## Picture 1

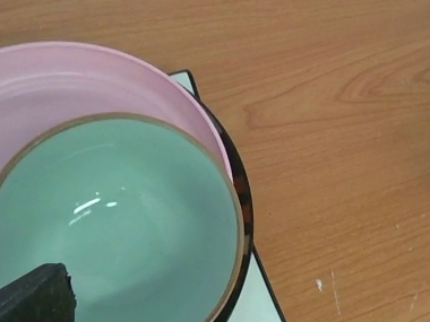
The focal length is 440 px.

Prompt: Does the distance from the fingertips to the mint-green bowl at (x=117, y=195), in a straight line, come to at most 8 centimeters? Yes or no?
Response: No.

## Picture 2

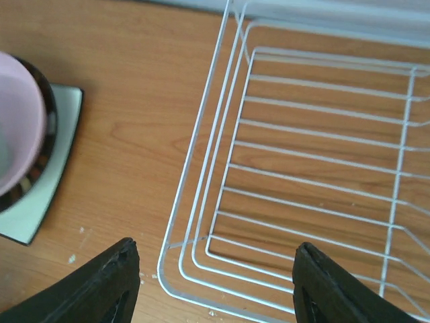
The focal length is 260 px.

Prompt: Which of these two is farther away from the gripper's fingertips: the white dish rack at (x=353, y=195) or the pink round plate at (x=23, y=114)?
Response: The pink round plate.

